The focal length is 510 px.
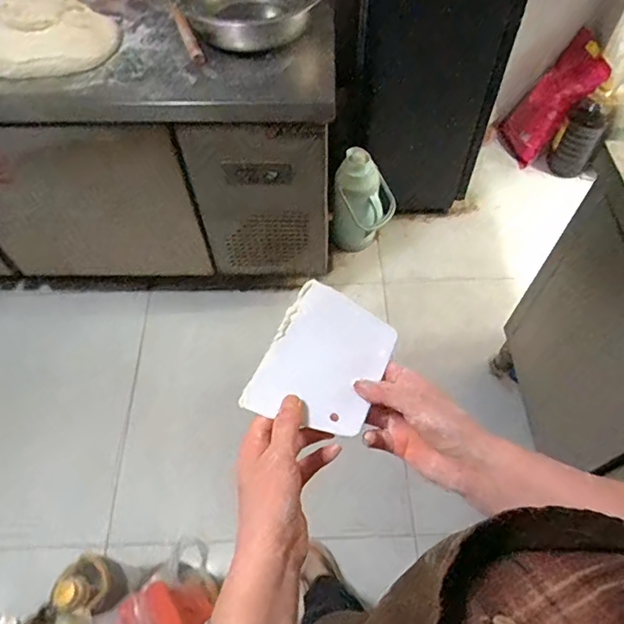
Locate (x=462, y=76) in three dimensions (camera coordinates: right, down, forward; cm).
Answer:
(42.4, -66.4, 143.5)

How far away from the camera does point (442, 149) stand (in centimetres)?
162.9

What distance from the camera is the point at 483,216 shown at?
1.836m

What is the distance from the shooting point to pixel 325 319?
1.472 ft

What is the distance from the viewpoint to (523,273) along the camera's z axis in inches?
69.45

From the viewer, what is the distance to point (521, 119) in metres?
1.944

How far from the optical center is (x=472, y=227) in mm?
1807

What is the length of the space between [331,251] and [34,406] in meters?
1.132

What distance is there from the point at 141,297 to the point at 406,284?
3.028 feet

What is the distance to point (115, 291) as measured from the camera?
5.911 feet

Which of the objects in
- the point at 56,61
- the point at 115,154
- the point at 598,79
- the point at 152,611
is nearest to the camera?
the point at 152,611

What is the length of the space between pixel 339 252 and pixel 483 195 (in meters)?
0.658

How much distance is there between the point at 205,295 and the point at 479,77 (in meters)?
1.066

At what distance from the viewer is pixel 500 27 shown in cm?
125.7

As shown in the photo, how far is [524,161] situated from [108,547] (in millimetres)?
1962

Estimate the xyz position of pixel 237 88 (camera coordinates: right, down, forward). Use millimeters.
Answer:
(-167, -500, 1139)

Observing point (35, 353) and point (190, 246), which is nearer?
point (190, 246)

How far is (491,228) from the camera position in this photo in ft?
5.941

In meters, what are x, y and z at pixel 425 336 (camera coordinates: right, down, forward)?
(0.385, 0.084, 1.732)

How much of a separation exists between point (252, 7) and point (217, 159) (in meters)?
0.350

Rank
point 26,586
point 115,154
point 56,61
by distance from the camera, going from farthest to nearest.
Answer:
point 26,586 > point 115,154 > point 56,61

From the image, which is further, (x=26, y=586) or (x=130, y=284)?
(x=130, y=284)
